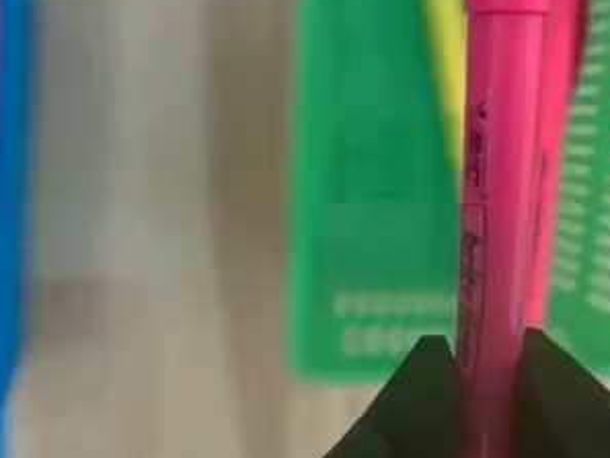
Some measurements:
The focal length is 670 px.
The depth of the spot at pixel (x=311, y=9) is 0.18 m.
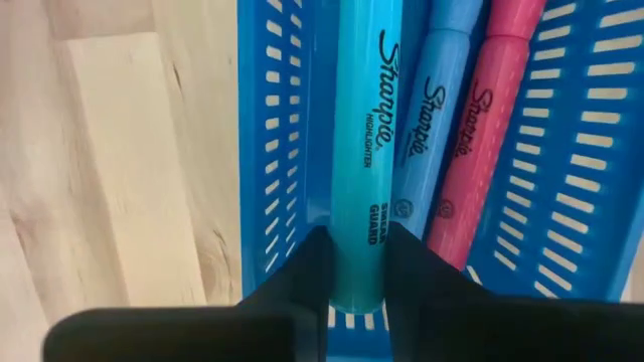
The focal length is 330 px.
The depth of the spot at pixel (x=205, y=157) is 0.15 m.
